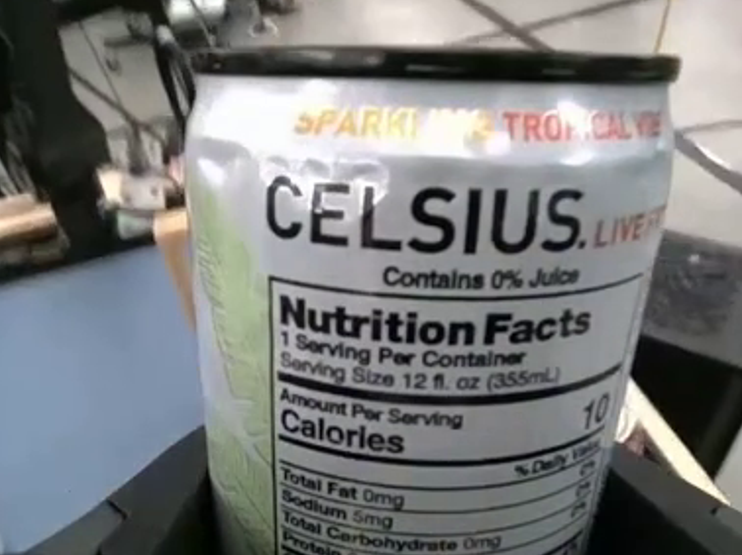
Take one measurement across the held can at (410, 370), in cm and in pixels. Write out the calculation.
Physical size ≈ 4.8 cm
Edge pixels: (201, 370), (629, 370)
Size in pixels = 629 - 201 = 428 px
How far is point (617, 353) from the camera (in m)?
0.07
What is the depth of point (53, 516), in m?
0.46
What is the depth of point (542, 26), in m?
2.87
